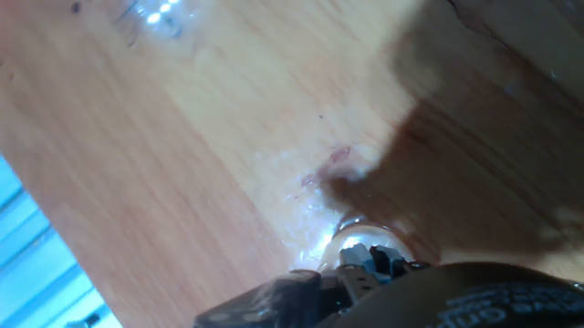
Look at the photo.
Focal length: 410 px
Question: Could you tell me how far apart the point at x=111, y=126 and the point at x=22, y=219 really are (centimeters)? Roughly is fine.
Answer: The 3D distance between the point at x=111, y=126 and the point at x=22, y=219 comes to 12 centimeters.

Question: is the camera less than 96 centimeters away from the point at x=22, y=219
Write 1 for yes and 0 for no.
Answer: 1

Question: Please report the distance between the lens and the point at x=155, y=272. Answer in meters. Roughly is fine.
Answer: Looking through the camera, the point at x=155, y=272 is about 0.36 meters away.

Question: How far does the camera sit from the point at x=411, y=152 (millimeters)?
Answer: Looking through the camera, the point at x=411, y=152 is about 325 millimeters away.

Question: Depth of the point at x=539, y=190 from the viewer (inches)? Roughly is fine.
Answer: The point at x=539, y=190 appears at a camera distance of 12 inches.

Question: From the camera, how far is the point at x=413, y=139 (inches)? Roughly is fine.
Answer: Looking through the camera, the point at x=413, y=139 is about 13 inches away.

